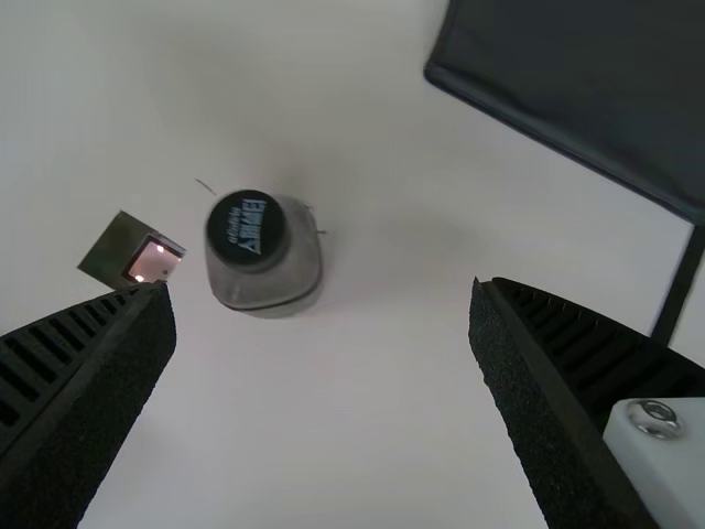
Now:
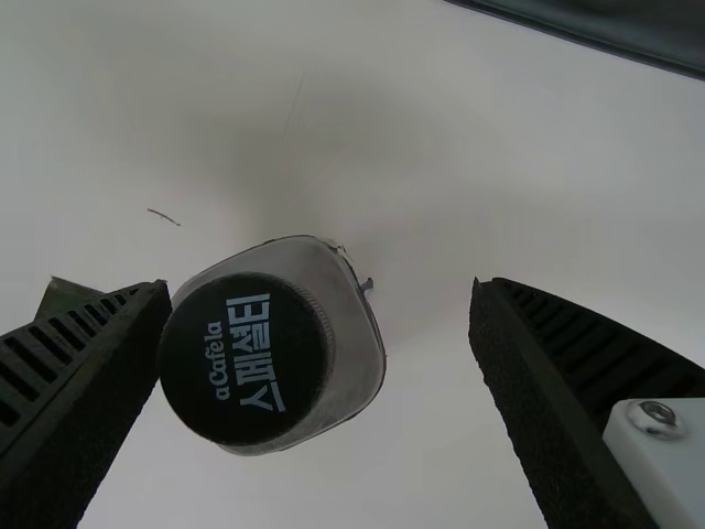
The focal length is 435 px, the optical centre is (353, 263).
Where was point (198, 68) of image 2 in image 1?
[254, 94]
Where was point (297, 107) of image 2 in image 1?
[315, 134]
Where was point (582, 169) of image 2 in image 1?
[504, 216]
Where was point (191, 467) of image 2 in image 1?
[183, 360]
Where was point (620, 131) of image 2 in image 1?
[537, 196]
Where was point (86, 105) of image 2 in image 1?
[173, 102]
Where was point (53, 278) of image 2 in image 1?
[120, 211]
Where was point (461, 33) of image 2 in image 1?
[438, 108]
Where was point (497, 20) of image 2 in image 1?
[466, 104]
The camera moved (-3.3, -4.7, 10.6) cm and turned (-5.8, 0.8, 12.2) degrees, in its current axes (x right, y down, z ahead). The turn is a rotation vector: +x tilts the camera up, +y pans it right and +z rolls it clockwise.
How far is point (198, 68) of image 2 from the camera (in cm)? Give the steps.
In image 1: (254, 94)
Lens distortion: small
Corrected for the turn = (254, 94) rotated by (5.8, -0.8, -12.2) degrees = (203, 68)
Shift in x = 203 − 198 = 5 px, too small to triangulate
Depth ≈ 27.5 cm
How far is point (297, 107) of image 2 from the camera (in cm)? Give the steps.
In image 1: (315, 134)
Lens distortion: small
Corrected for the turn = (315, 134) rotated by (5.8, -0.8, -12.2) degrees = (275, 97)
Shift in x = 275 − 297 = -22 px
Pixels from centre = 275 − 353 = -78 px
Depth = (focal length × move right − pixels from centre × move ahead) / shift = (435 × (-3.3) − (-78) × 10.6) / (-22) = (-1435.5 − (-826.8)) / (-22) = -608.7 / (-22) = 27.7 cm
